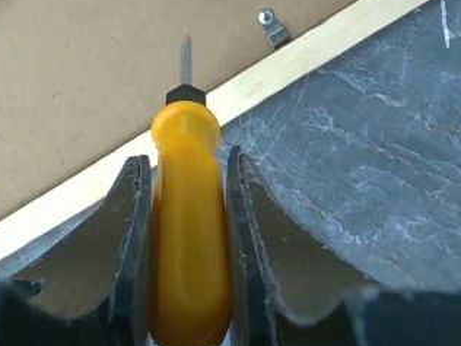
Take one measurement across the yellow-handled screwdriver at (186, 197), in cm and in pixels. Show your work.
Actual size ≈ 1.3 cm
Opposite edges: (153, 197), (222, 197)
Size in the image = 222 - 153 = 69 px
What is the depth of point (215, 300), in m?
0.104
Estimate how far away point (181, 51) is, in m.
0.260
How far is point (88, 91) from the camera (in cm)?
28.7
